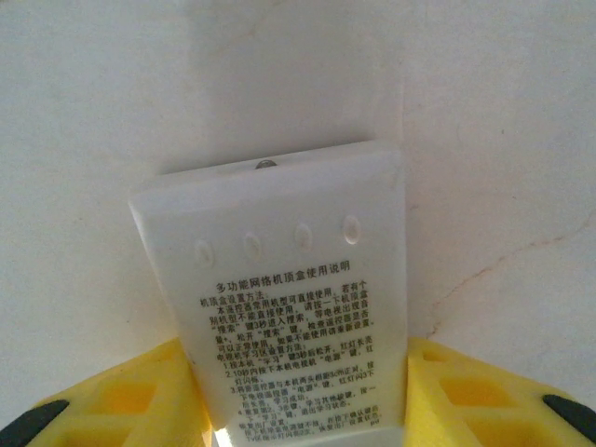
Need to know the nearer one: the remote control at (279, 278) or the surface at (471, 340).
[1] the surface at (471, 340)
[2] the remote control at (279, 278)

[2] the remote control at (279, 278)

Tell me how far into the scene the surface at (501, 19) sits, measured from the camera.
[1] 32 mm
[2] 67 mm

[2] 67 mm

Depth reading at the surface at (183, 13)?
[1] 63 mm
[2] 129 mm

[1] 63 mm

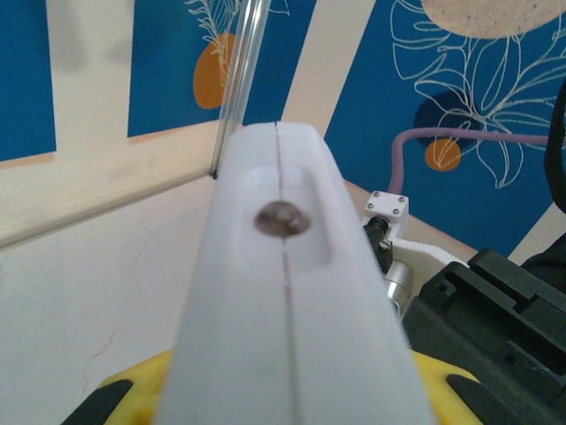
Need to know the nearer one: the surface at (463, 188) or the surface at (345, 163).
[1] the surface at (463, 188)
[2] the surface at (345, 163)

[1] the surface at (463, 188)

Tell me how far into the scene the surface at (21, 170) sits, measured from the camera.
[1] 1689 mm
[2] 908 mm
[3] 488 mm

[3] 488 mm

Depth reading at the surface at (88, 269)?
[1] 264 mm
[2] 519 mm
[3] 134 mm

[2] 519 mm

